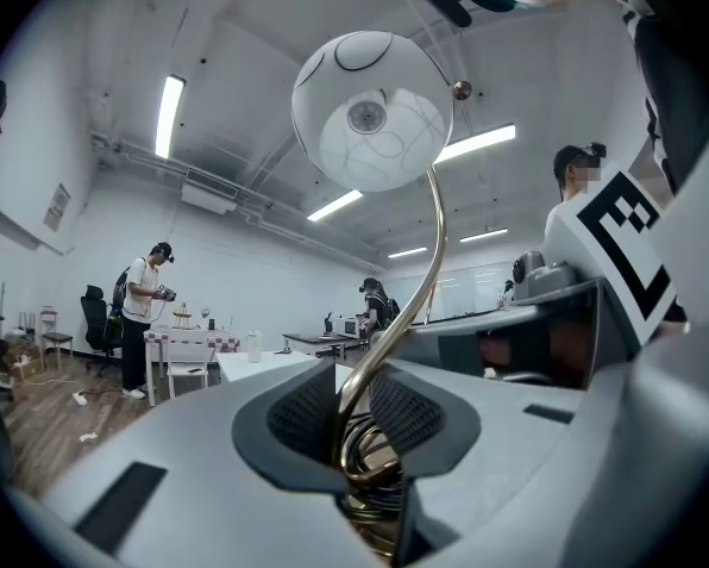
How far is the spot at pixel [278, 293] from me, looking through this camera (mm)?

3772 millimeters.

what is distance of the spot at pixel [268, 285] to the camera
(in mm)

3583 millimeters.

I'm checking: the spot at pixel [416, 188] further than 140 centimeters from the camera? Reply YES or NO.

YES.

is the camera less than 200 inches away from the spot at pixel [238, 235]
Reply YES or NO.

YES.

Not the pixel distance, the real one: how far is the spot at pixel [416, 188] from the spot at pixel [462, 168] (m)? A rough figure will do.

0.99 meters.

